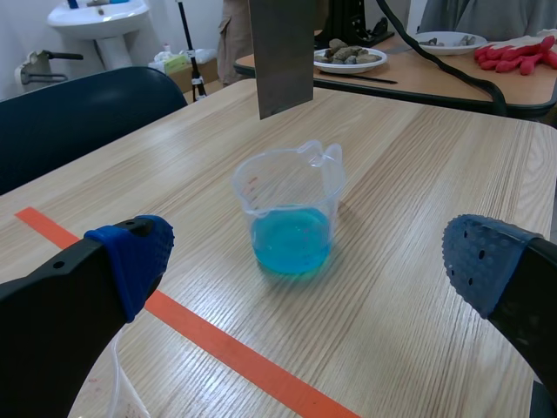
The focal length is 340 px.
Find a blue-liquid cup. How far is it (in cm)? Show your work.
Position in the image: (289, 189)
Edges: (283, 150), (312, 269)
Size in pixels = √((312 - 283)² + (269 - 150)²) = 122 px
True size ≈ 11.2 cm
Distance = focal length × true size / size in pixels = 340 × 11.2 / 122 = 31.2 cm
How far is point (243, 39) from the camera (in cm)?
104.5
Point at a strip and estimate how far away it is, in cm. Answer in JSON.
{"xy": [289, 389], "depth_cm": 23.2}
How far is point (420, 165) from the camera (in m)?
0.439
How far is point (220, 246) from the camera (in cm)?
34.9
